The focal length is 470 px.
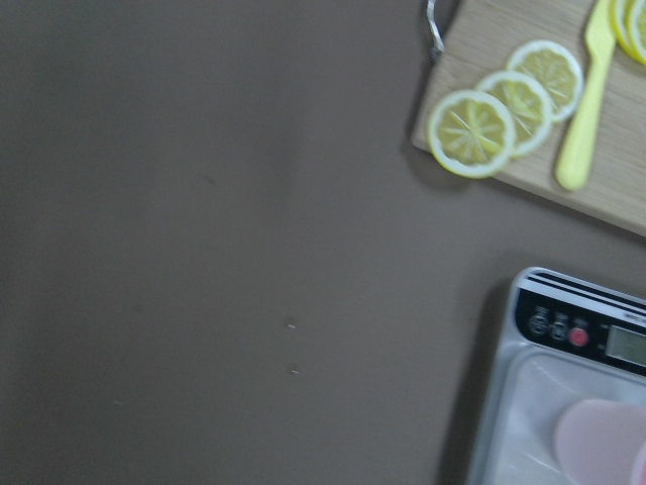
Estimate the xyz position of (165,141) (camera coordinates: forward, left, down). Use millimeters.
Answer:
(328, 111, -72)

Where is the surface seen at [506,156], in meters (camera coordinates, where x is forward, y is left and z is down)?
(0.342, -0.133, -0.065)

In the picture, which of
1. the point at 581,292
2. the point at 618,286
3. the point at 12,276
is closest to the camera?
the point at 12,276

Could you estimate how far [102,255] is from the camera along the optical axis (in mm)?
320

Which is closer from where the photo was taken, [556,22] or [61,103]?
[61,103]

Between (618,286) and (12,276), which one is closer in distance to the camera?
(12,276)

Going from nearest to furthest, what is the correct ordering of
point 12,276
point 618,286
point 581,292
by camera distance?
1. point 12,276
2. point 581,292
3. point 618,286

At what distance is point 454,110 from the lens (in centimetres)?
34.2

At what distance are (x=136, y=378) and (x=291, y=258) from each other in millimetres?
133

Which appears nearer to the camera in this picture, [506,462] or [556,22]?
[506,462]

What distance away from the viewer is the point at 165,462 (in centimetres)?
31.9

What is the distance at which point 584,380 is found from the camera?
0.325m

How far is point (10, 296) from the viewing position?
0.313 meters

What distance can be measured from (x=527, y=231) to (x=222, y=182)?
231 millimetres

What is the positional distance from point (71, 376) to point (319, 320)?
0.562ft

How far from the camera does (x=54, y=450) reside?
0.312 meters

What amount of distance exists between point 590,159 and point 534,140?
0.162 feet

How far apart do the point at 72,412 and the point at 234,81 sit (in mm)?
253

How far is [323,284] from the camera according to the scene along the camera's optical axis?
0.334 metres

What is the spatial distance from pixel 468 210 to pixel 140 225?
23.7cm

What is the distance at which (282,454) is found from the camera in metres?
0.326

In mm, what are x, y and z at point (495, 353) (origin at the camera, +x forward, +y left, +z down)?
(343, -125, 79)

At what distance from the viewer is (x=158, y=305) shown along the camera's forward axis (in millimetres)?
322
